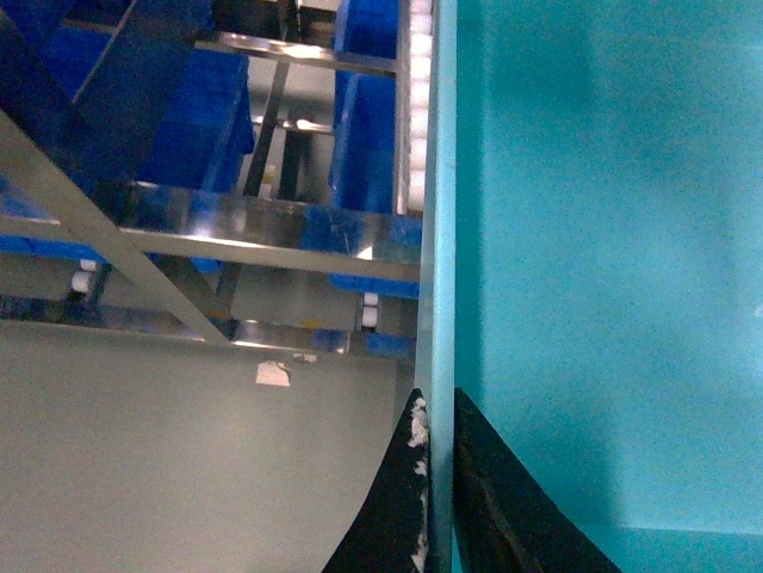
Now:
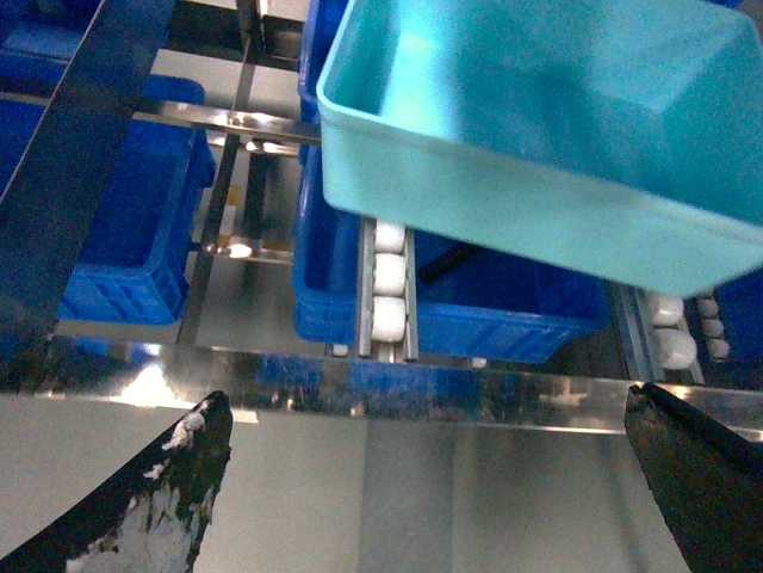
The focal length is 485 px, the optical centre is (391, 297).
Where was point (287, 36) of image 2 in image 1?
[321, 27]
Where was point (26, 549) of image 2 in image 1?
on the gripper
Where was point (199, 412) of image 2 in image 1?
on the gripper
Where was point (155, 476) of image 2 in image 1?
on the gripper
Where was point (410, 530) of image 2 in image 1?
hidden
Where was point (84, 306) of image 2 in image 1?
hidden
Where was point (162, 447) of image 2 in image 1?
on the gripper
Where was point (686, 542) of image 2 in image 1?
on the gripper
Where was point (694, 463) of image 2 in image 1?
on the gripper
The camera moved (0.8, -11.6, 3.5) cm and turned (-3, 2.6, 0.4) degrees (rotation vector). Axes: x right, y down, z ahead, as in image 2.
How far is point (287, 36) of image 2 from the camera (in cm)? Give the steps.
Same point in image 1: (321, 27)
Lens distortion: small
Without the rotation = (321, 27) rotated by (3, -2.6, -0.4) degrees = (294, -9)
Shift in y = -9 − 36 = -45 px
Pixels from centre = -9 − 297 = -306 px
Depth = (focal length × move down − pixels from centre × move ahead) / shift = (485 × (-11.6) − (-306) × 3.5) / (-45) = (-5626 − (-1071)) / (-45) = -4555 / (-45) = 101.2 cm
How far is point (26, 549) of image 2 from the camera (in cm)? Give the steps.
Same point in image 1: it moves with the camera, so can't triangulate
Estimated depth ≈ 6.1 cm
